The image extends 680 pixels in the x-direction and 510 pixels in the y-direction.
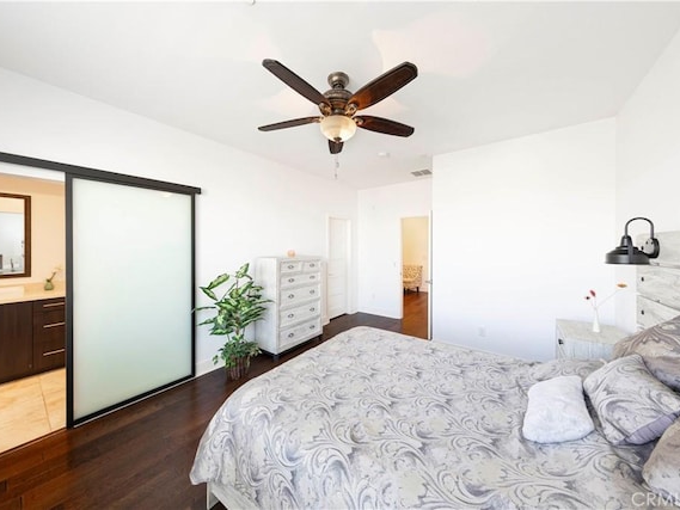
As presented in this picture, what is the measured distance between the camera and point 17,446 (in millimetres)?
1798

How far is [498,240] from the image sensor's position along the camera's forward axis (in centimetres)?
333

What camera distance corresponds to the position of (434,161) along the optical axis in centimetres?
371

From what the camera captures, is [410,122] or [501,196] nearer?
[410,122]

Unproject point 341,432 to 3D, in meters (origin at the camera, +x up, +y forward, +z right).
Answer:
(-0.80, 1.17, 0.00)

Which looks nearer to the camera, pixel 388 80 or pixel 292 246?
pixel 388 80

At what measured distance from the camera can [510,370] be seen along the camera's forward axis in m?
1.78

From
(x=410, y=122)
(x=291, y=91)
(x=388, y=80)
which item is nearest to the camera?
(x=388, y=80)

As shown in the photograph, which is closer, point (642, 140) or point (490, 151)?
point (642, 140)

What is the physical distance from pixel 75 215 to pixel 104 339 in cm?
111

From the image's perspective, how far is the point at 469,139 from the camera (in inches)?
124

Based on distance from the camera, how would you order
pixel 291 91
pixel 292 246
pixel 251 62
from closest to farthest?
1. pixel 251 62
2. pixel 291 91
3. pixel 292 246

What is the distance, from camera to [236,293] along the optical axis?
3.02 m

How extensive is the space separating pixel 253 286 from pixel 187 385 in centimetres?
132

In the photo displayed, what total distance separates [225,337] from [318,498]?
2622mm

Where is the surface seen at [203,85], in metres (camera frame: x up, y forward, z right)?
(1.34, 2.00, -1.09)

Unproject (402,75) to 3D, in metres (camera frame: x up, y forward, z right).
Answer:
(0.96, 1.41, 0.33)

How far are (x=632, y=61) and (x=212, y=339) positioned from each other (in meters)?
4.48

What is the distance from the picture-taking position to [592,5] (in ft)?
4.78

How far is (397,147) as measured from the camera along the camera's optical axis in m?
3.35

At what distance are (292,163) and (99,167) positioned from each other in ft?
7.65

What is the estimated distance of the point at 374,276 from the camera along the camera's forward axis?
219 inches

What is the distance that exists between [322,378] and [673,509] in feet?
4.54
